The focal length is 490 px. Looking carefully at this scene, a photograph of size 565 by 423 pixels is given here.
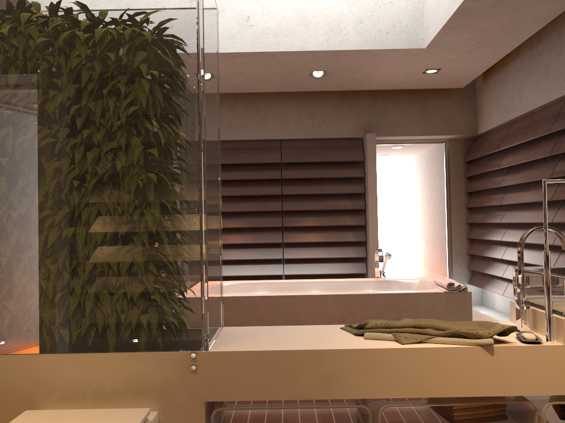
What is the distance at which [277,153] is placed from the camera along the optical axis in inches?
229

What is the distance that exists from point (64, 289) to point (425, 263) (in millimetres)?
5226

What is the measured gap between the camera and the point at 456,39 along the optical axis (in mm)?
4100

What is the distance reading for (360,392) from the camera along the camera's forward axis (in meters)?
1.47

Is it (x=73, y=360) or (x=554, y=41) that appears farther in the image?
(x=554, y=41)

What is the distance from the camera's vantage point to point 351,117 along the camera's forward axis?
19.2 feet

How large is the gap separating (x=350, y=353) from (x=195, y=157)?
2.48ft

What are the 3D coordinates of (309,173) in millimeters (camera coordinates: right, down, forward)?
(316, -453, 5786)

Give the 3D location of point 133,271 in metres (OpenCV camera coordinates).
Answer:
(-0.45, 0.18, 1.48)

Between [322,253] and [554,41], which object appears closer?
[554,41]

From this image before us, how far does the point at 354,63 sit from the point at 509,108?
1.70 meters

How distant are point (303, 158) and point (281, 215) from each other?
0.73 metres

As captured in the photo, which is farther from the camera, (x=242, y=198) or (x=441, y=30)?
(x=242, y=198)

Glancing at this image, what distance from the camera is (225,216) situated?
582cm

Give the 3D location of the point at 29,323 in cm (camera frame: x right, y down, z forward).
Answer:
(-77, 34, 148)

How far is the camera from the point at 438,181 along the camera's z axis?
241 inches

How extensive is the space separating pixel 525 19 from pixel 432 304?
2275 millimetres

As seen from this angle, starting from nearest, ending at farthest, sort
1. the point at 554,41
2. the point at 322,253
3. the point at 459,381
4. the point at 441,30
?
the point at 459,381
the point at 441,30
the point at 554,41
the point at 322,253

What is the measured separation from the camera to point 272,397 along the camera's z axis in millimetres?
1473

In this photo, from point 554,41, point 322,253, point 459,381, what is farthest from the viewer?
point 322,253

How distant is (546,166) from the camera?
4.28 m

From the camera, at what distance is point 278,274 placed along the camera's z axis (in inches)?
226

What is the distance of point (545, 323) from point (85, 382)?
145 cm
